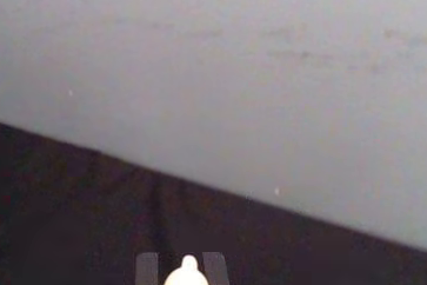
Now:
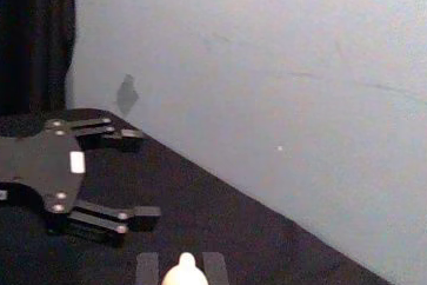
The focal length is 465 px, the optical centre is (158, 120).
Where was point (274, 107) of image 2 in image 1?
[55, 60]
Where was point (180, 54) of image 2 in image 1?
out of view
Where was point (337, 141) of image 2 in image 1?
[106, 75]
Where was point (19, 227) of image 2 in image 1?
out of view
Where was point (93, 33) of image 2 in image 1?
out of view
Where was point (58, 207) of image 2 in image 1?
out of view
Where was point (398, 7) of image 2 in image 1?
out of view
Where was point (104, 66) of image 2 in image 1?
out of view
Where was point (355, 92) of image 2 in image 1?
[104, 30]
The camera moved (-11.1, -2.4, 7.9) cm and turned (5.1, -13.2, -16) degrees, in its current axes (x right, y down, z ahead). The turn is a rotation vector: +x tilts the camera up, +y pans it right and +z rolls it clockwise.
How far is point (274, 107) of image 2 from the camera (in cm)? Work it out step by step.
Match in image 1: (55, 60)
Lens distortion: small
With the camera's turn undone = (55, 60) rotated by (-5.1, 13.2, 16) degrees = (177, 92)
Parallax in x = 177 − 274 = -97 px
Pixels from centre = 177 − 158 = 19 px
Depth = (focal length × move right − pixels from centre × move ahead) / parallax = (465 × (-11.1) − 19 × 7.9) / (-97) = (-5161.5 − 150.1) / (-97) = -5311.6 / (-97) = 54.8 cm
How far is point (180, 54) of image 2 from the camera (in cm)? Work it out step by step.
Match in image 1: out of view, so can't triangulate
Depth by eye ≈ 66.9 cm
